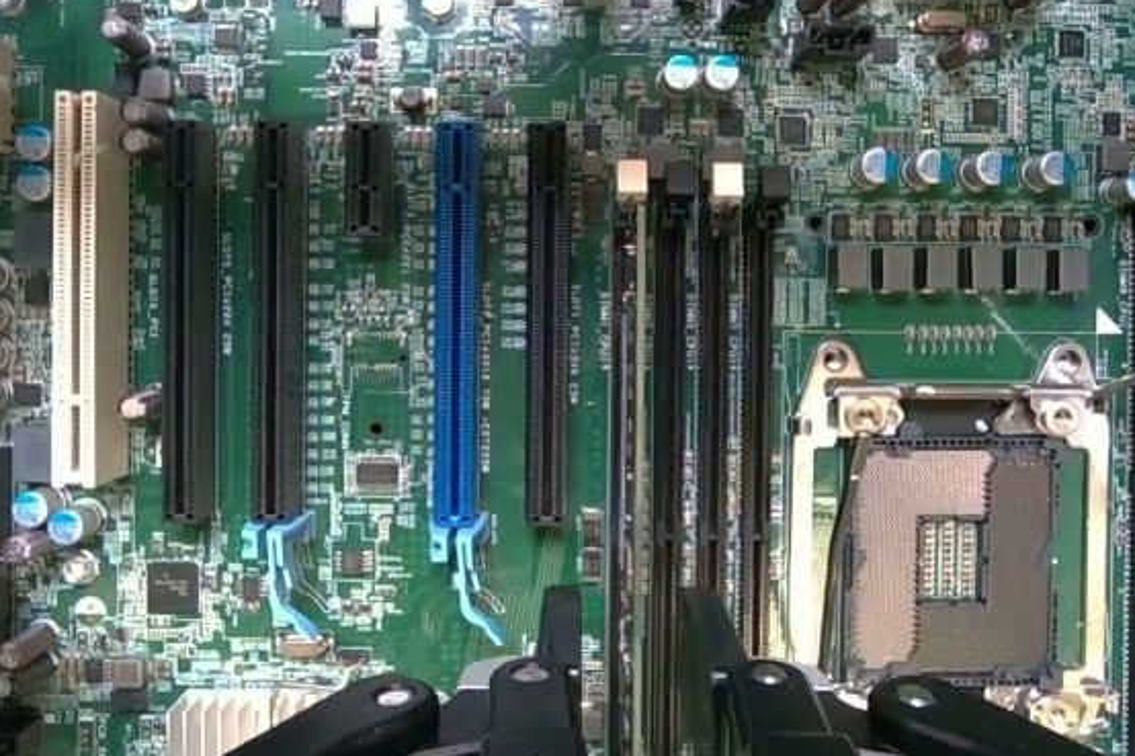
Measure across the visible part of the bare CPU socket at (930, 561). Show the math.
Physical size ~ 4.7 cm
Edges: (851, 559), (1047, 564)
Apparent size = sqrt((1047 - 851)**2 + (564 - 559)**2) = 196 px
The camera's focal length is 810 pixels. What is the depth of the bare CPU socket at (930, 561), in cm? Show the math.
Depth = focal length * physical size / apparent size = 810 * 4.7 / 196 = 19.4 cm
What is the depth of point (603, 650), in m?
0.189
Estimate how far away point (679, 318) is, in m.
0.188
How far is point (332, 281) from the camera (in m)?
0.188
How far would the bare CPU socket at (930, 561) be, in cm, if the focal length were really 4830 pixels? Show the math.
Depth = focal length * physical size / apparent size = 4830 * 4.7 / 196 = 115.8 cm
